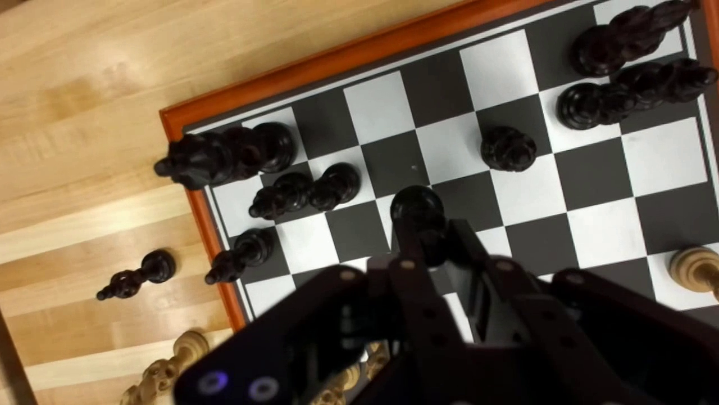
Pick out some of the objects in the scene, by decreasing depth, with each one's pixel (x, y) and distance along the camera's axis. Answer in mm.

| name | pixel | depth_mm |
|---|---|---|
| wooden chess piece | [160, 377] | 311 |
| chessboard | [412, 103] | 274 |
| wooden chess piece | [696, 269] | 244 |
| wooden chess piece | [682, 80] | 195 |
| wooden chess piece | [195, 162] | 193 |

